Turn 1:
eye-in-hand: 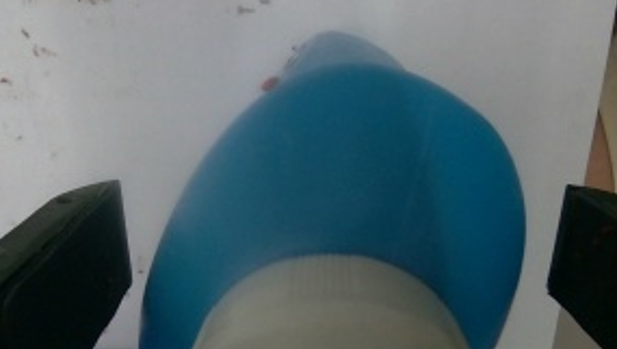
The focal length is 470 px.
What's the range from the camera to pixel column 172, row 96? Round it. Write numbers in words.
Eight inches

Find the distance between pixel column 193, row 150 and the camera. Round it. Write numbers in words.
Nine inches

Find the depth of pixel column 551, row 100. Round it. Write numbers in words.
Eight inches

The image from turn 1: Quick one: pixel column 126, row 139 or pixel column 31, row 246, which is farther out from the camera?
Pixel column 126, row 139

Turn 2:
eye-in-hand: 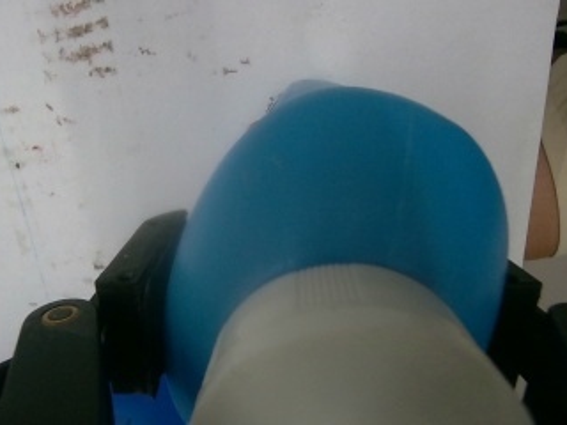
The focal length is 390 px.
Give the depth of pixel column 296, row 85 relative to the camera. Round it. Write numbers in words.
Eight inches

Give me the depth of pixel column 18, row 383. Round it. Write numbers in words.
Two inches

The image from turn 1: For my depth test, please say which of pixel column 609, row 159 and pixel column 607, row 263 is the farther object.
Pixel column 609, row 159

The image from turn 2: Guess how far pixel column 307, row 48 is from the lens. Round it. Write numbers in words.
Seven inches

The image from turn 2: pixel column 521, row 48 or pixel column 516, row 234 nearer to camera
Pixel column 521, row 48

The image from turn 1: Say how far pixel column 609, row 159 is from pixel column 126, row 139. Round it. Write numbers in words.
Eleven inches

